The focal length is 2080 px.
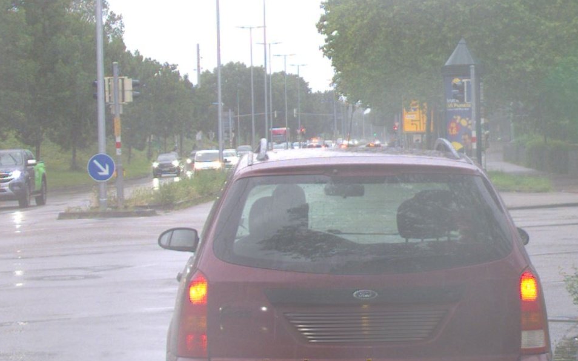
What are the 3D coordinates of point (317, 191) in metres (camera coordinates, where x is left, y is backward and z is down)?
(-0.11, -8.18, 0.04)

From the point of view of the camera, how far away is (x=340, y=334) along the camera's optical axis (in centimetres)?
815

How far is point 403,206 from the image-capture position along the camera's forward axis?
8.12 m

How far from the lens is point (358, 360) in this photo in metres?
8.12

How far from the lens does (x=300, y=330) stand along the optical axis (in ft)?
26.6

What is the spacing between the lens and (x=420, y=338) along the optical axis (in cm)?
814

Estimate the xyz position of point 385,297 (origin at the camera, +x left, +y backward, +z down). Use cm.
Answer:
(-38, -813, 45)

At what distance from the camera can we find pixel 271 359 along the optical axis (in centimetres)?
816

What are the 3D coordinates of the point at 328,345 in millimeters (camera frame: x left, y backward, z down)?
(-154, -8157, 644)

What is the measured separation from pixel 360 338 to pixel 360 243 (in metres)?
0.37

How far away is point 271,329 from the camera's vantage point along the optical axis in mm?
8159

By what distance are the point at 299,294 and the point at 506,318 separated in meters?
0.83

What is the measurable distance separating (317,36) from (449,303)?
1172mm

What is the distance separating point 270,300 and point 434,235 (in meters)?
0.69

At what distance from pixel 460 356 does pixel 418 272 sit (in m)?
0.36

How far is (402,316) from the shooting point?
26.7 ft

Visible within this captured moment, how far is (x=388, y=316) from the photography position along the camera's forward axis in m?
8.15

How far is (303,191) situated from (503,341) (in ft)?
3.23
